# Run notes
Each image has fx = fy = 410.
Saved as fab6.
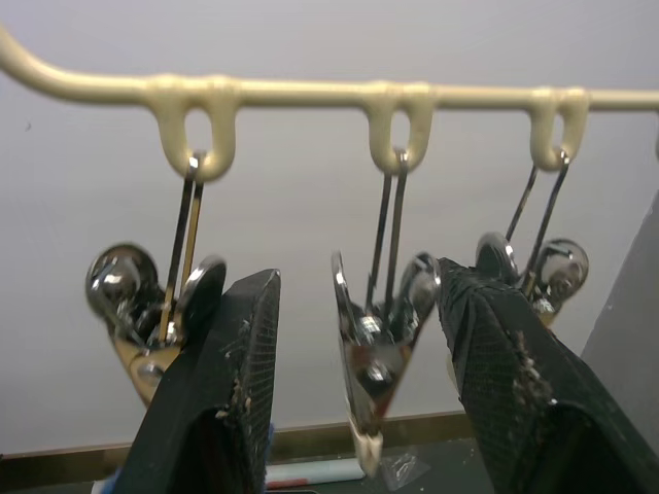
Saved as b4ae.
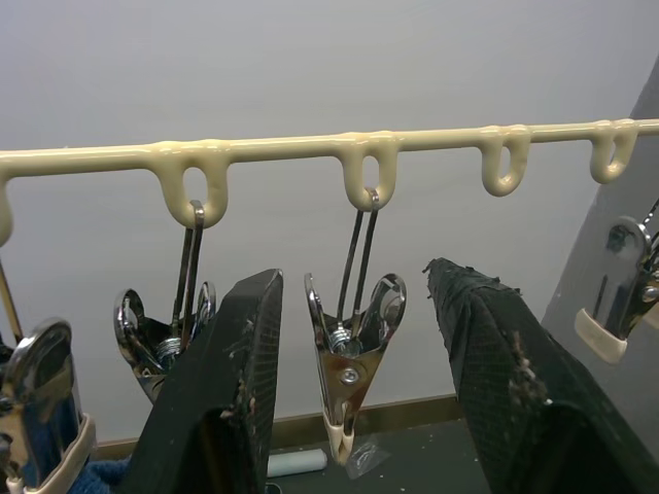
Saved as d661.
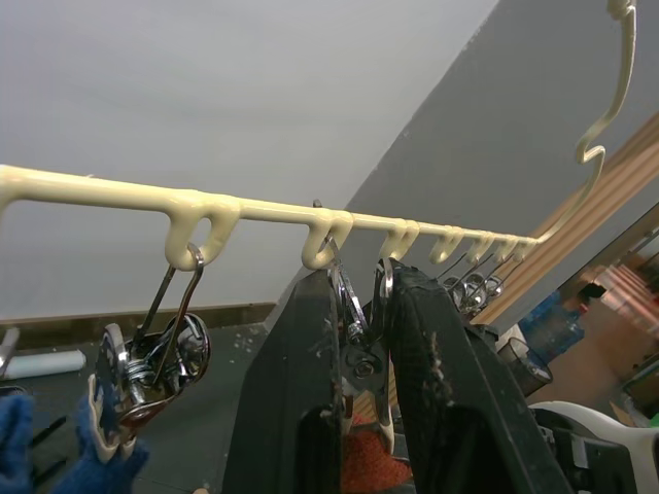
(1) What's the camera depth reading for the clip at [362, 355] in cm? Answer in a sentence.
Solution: I'd estimate 9.4 centimeters.
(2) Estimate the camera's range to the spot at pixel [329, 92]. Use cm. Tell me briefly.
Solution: Looks like 82.6 centimeters.
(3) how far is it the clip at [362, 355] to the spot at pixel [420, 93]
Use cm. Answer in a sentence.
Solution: It's about 99.2 centimeters.
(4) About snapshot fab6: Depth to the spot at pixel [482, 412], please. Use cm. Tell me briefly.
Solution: Close to 7.5 centimeters.
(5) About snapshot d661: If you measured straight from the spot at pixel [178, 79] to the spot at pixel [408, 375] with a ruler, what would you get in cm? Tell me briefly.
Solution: About 67.7 centimeters, straight-line.
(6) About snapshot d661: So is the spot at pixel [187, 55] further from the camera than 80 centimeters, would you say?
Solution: no
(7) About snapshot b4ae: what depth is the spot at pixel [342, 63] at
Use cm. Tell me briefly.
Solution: Looks like 60.9 centimeters.
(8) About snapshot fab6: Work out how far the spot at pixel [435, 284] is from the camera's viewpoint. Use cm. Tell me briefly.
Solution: Looks like 9.8 centimeters.
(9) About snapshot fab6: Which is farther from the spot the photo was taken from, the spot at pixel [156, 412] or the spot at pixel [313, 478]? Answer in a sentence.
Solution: It would be the spot at pixel [313, 478].
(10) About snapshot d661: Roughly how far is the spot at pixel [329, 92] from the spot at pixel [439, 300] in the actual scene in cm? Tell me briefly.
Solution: About 80.9 centimeters.
